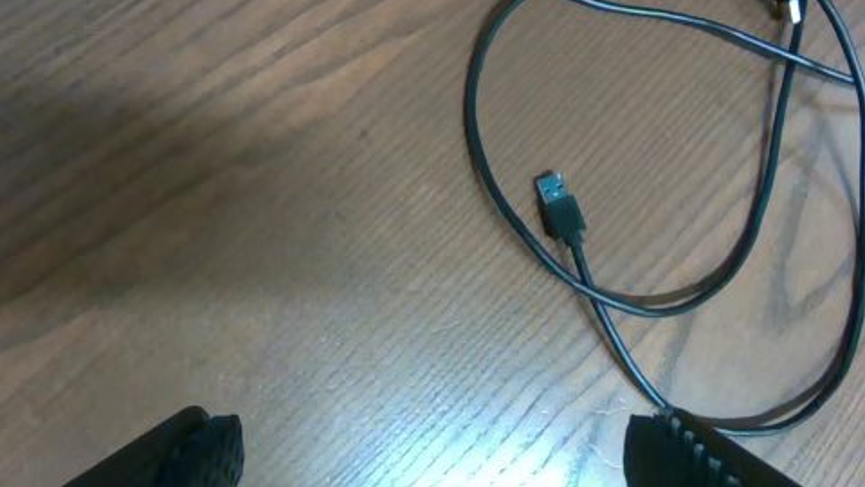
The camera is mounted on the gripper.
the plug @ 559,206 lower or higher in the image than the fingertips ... Higher.
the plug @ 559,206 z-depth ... 267 millimetres.
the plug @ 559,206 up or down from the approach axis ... Down.
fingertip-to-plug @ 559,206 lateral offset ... 56 millimetres to the right.
